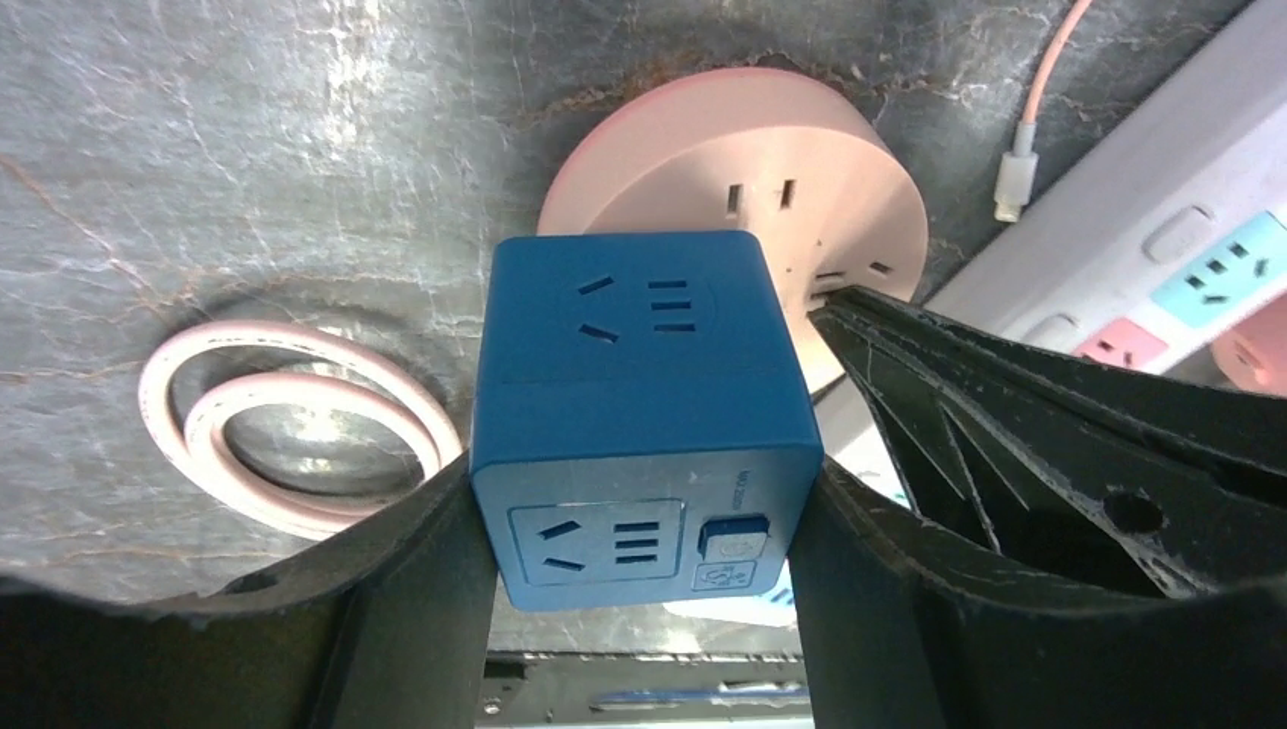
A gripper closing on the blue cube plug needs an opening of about 5.6 centimeters.
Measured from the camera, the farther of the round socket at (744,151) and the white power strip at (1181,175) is the white power strip.
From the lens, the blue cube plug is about 10.4 centimeters away.
